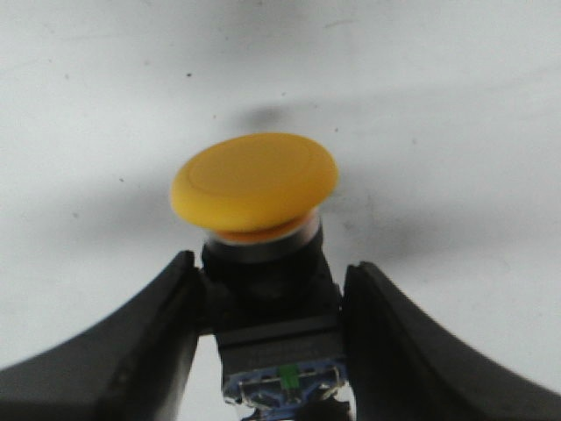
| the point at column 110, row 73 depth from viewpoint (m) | 0.14 |
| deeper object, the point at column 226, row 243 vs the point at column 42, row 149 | point at column 42, row 149 |
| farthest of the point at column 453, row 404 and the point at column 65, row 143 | point at column 65, row 143 |
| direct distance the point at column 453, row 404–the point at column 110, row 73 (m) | 0.14 |
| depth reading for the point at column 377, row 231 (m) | 0.17 |
